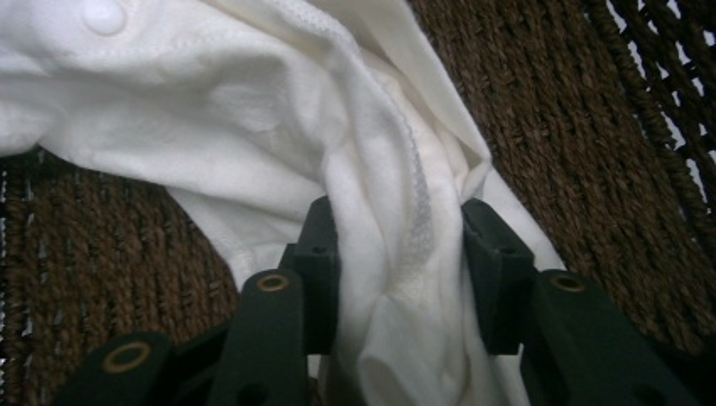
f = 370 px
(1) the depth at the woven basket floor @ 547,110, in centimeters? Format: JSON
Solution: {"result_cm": 14.2}
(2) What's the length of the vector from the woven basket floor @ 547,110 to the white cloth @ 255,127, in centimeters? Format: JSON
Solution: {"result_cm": 11.1}
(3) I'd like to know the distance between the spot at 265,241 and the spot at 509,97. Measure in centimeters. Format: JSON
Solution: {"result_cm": 10.9}
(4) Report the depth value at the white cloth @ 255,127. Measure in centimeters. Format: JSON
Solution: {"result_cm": 10.7}
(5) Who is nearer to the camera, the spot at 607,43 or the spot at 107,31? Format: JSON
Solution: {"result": "spot at 107,31"}
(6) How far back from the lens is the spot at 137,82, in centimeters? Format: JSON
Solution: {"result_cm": 9.7}
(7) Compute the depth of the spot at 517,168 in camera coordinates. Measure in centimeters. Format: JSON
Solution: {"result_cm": 13.8}
